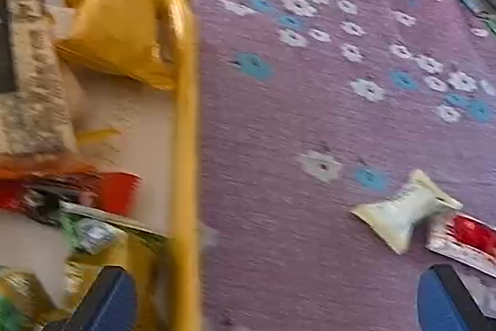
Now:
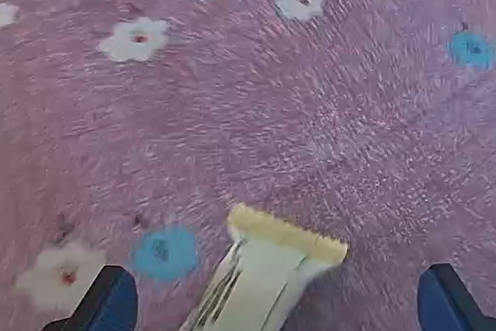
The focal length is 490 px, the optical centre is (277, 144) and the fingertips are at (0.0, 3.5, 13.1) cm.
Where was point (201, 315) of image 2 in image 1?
[390, 202]
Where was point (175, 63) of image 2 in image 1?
[386, 109]
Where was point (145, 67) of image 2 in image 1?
[372, 104]
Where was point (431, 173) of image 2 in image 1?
[491, 208]
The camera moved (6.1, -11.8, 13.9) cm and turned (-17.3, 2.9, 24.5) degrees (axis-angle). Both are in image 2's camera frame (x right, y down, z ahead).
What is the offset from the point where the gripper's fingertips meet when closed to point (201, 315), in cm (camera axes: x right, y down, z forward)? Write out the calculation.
Match in image 1: (390, 202)
Lens distortion: small
Corrected for the turn = (390, 202) rotated by (17.3, -2.9, -24.5) degrees = (349, 9)
Shift in y = 9 - 315 = -306 px
Pixels from centre = 9 - 144 = -135 px
Depth = (focal length * move down - pixels from centre * move ahead) / shift = (490 * (-11.8) - (-135) * 13.9) / (-306) = (-5782 - (-1876.5)) / (-306) = -3905.5 / (-306) = 12.8 cm
Right of the camera ≈ -2.1 cm
Down from the camera ≈ 4.7 cm
Offset = (right, down, depth) - fingertips = (-2.1, 4.7, 12.8) - (0.0, 3.5, 13.1) = (-2.1, 1.2, -0.3) cm
Between the fingers? maybe
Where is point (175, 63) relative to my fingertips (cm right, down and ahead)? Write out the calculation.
Match in image 1: (386, 109)
Lens distortion: small
Corrected for the turn = (386, 109) rotated by (17.3, -2.9, -24.5) degrees = (310, -84)
Shift in y = -84 - 63 = -147 px
Pixels from centre = -84 - 144 = -228 px
Depth = (focal length * move down - pixels from centre * move ahead) / shift = (490 * (-11.8) - (-228) * 13.9) / (-147) = (-5782 - (-3169.2)) / (-147) = -2612.8 / (-147) = 17.8 cm
Right of the camera = (x - centre x) * depth / focal length = (175 - 277) * 17.8 / 490 = -3.7 cm
Down from the camera = (y - centre y) * depth / focal length = (63 - 144) * 17.8 / 490 = -2.9 cm
Offset = (right, down, depth) - fingertips = (-3.7, -2.9, 17.8) - (0.0, 3.5, 13.1) = (-3.7, -6.4, 4.7) cm
Between the fingers? no
